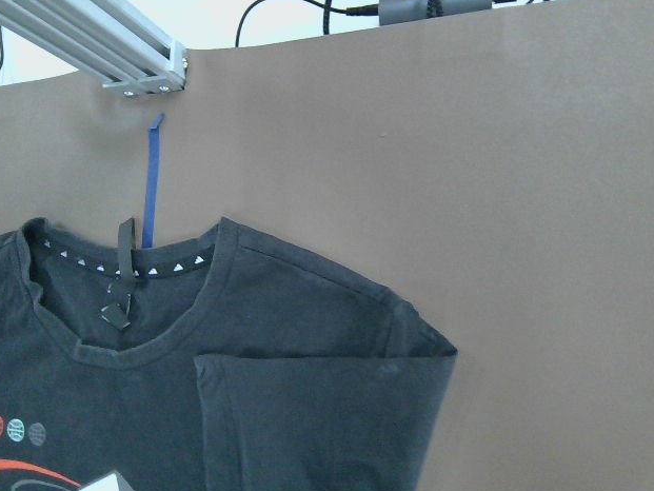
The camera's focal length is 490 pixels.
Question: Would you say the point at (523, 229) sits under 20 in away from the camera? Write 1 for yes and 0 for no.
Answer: 1

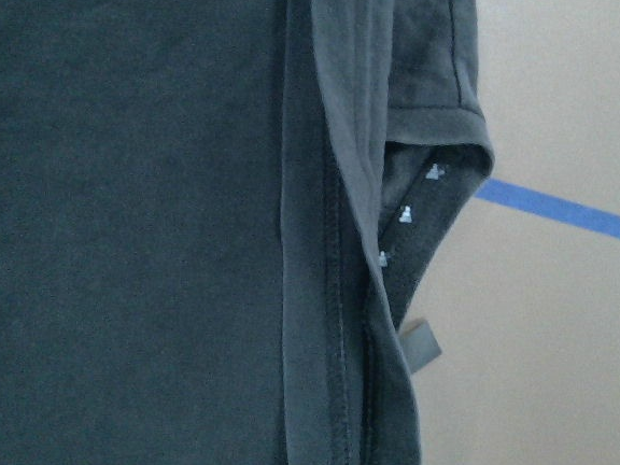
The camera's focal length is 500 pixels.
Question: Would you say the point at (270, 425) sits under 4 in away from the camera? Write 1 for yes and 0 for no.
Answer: 0

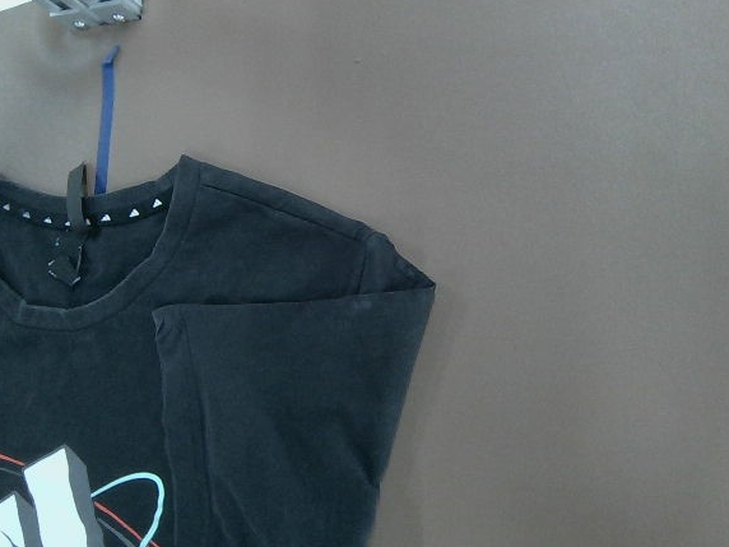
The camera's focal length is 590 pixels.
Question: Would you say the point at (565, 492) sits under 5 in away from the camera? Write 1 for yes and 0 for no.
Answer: 0

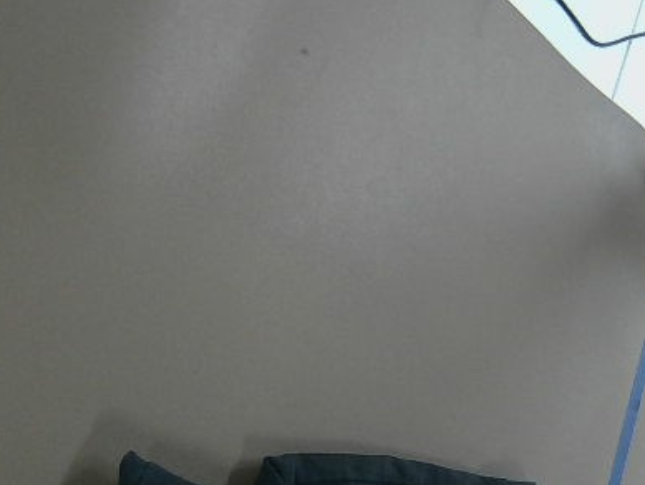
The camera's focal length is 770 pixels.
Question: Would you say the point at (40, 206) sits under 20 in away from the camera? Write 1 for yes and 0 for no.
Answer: 1

